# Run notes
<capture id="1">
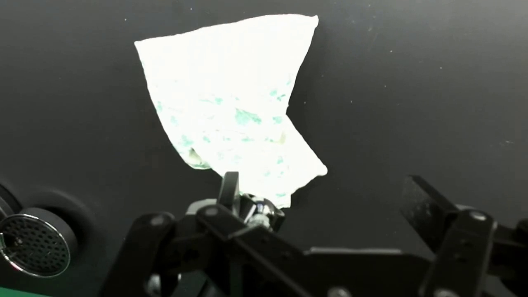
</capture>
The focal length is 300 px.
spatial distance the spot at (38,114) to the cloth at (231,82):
0.23 m
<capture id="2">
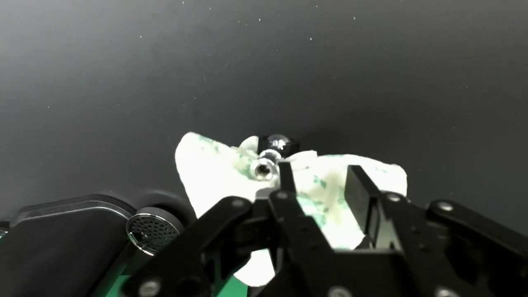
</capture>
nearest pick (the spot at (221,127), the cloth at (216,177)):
The cloth at (216,177)
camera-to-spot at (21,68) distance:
0.39 m
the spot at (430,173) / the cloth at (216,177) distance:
0.30 m
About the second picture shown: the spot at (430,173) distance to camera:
0.37 m
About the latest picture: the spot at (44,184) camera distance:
0.49 m
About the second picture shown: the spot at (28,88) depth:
0.40 m
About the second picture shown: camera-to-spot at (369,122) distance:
0.35 m
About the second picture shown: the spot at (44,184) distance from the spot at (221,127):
0.33 m
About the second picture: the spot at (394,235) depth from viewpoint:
0.10 m
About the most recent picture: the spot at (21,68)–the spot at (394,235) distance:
0.47 m
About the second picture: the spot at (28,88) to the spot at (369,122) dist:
0.44 m
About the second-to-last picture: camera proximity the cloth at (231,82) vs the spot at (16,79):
The cloth at (231,82)
